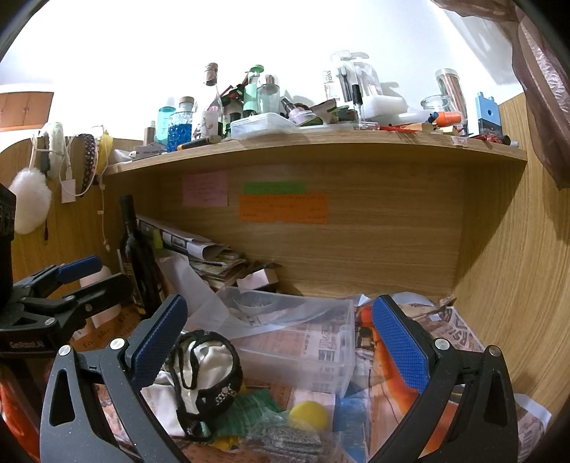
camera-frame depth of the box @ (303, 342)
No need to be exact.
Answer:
15 inches
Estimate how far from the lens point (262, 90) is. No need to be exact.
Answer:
13 inches
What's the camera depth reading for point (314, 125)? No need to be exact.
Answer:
9 inches
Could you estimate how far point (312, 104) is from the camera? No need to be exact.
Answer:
16 inches
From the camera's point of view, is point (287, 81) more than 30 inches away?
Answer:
Nope
